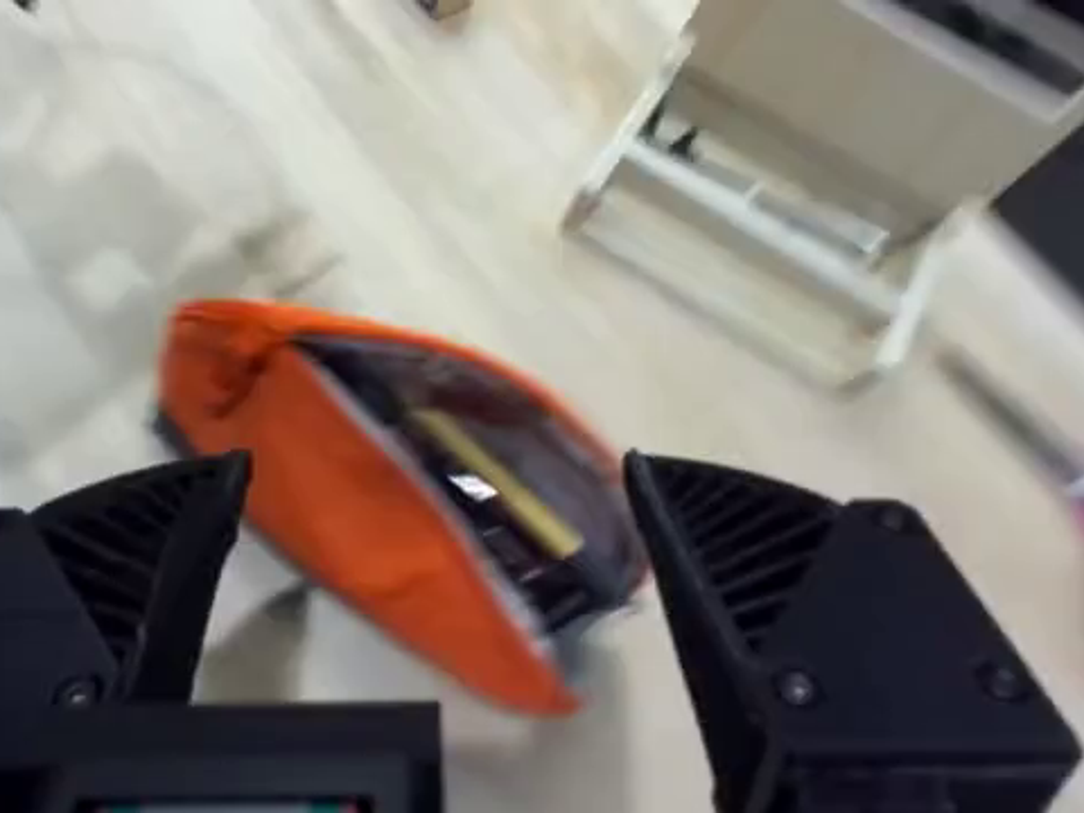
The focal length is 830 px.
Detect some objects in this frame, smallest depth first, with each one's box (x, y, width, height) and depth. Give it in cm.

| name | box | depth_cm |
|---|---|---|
| orange pencil case | [160, 300, 486, 414] | 31.3 |
| yellow stick | [409, 409, 174, 151] | 35.7 |

